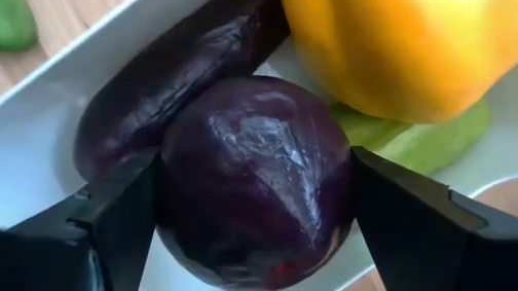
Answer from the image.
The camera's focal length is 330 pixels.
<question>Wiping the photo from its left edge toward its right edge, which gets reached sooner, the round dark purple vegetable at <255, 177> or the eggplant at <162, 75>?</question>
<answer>the eggplant</answer>
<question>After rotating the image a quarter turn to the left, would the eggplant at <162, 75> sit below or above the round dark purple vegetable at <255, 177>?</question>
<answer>below</answer>
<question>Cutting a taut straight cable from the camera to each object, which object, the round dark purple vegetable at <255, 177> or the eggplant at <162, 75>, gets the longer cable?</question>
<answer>the eggplant</answer>
